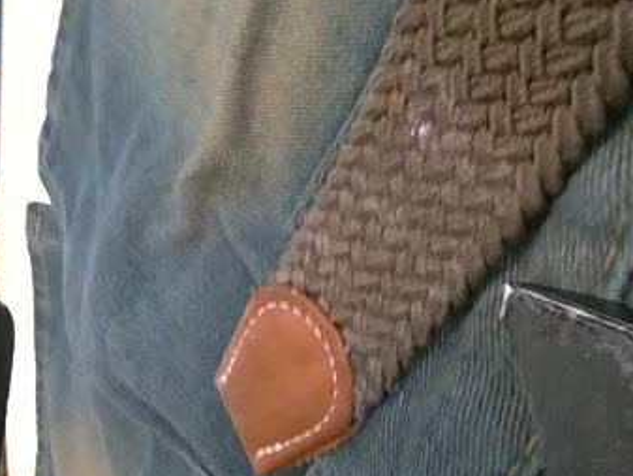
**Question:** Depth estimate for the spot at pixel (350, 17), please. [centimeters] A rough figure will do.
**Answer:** 16

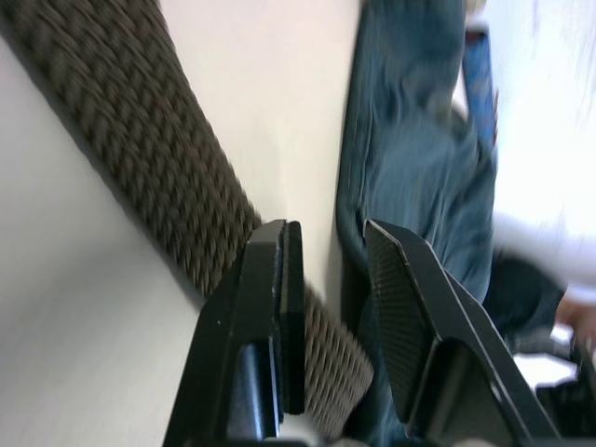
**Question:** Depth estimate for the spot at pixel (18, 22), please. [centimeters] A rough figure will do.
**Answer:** 7

